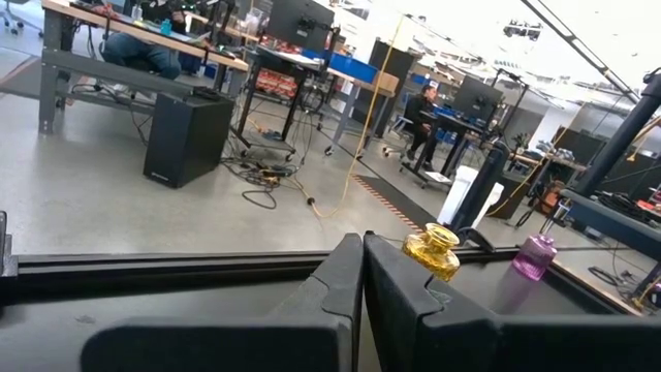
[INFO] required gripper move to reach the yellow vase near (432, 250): Right by 111 mm / down by 156 mm / forward by 265 mm
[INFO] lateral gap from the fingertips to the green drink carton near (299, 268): Not in frame
